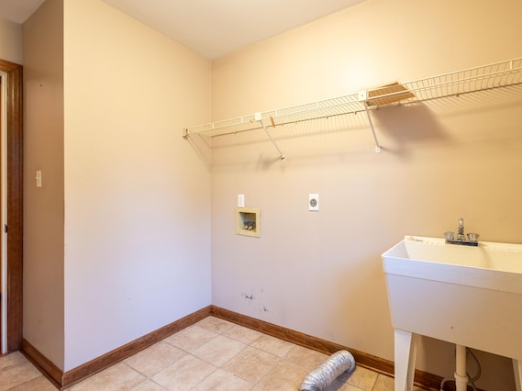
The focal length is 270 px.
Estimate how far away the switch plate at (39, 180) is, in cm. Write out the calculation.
Endpoints: (38, 169), (38, 187)
Real size ≈ 12.1 cm
Size in pixels = 187 - 169 = 18 px
Distance = focal length * real size / size in pixels = 270 * 12.1 / 18 = 181.5 cm
